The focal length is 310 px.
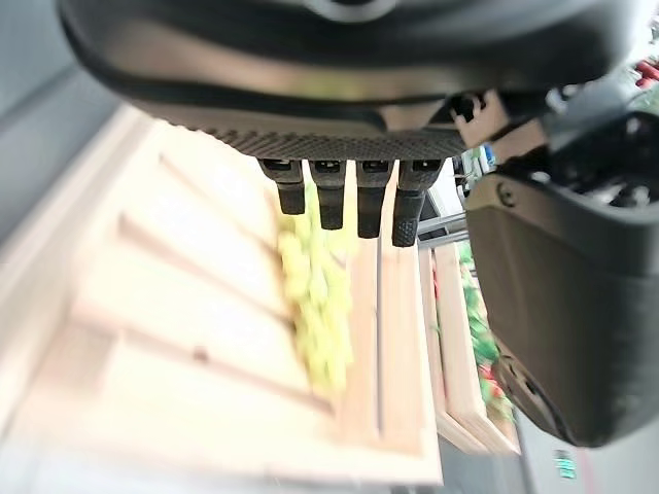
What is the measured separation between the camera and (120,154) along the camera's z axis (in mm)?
200

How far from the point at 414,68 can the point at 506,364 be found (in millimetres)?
80

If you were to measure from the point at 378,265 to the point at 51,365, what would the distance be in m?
0.367

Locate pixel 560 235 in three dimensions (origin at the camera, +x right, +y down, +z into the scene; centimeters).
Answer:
(3.7, -0.4, 5.3)

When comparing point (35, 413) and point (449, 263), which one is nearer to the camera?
point (35, 413)

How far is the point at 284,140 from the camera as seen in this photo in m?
0.066

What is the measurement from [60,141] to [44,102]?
0.034 meters

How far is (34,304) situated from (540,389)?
0.703 ft

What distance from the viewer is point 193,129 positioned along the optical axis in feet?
0.202

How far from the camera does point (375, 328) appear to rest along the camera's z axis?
41.2cm

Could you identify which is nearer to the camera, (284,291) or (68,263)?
(68,263)

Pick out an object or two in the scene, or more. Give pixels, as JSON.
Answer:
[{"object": "grapes", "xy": [314, 300]}]

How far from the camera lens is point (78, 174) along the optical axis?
20.5 centimetres

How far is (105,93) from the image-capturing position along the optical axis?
285 mm

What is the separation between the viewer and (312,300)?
0.350 metres

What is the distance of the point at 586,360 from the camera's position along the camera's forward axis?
61mm

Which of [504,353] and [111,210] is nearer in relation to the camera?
[504,353]

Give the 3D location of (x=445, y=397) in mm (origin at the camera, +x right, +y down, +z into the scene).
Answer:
(184, 261, 583)
